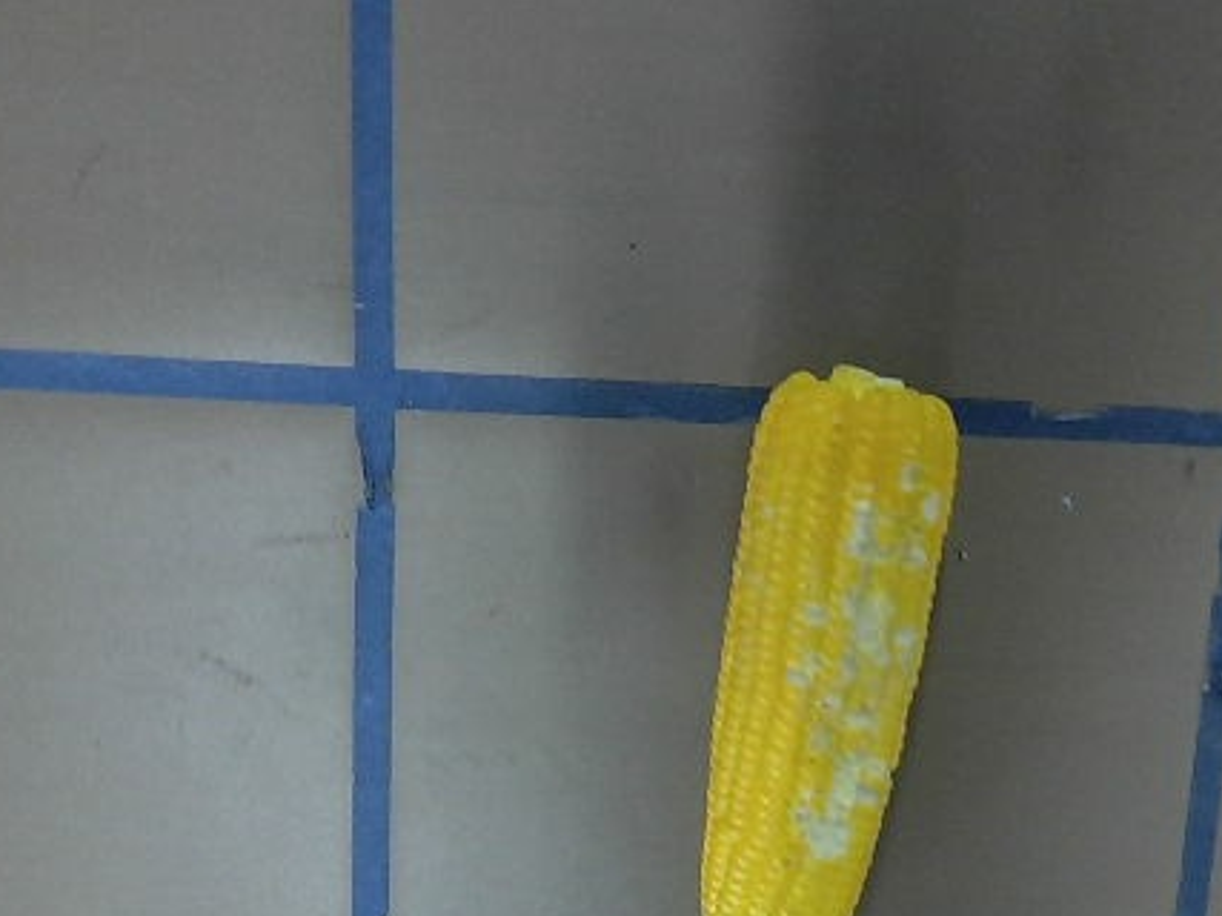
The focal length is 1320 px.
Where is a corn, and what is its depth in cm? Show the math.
Position in the image: (851, 476)
Edge pixels: (716, 697), (903, 729)
Apparent size = √((903 - 716)² + (729 - 697)²) = 190 px
Physical size ≈ 4.9 cm
Depth = focal length × physical size / apparent size = 1320 × 4.9 / 190 = 34.0 cm
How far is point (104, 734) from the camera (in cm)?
35.3
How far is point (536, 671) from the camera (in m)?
0.364
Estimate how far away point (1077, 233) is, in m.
0.355
